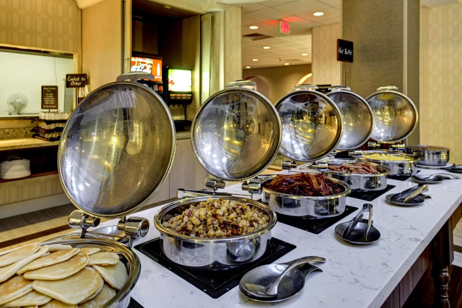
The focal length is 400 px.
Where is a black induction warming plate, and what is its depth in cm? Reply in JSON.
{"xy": [214, 277], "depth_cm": 101.7}
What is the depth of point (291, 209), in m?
1.426
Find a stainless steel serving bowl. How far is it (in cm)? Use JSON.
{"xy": [215, 245], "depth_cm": 101.9}
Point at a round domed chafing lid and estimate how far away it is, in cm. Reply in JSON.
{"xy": [116, 148], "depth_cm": 110.2}
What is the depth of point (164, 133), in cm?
105.9
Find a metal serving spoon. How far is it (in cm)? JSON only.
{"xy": [270, 271], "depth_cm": 100.9}
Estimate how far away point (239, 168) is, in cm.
139.0
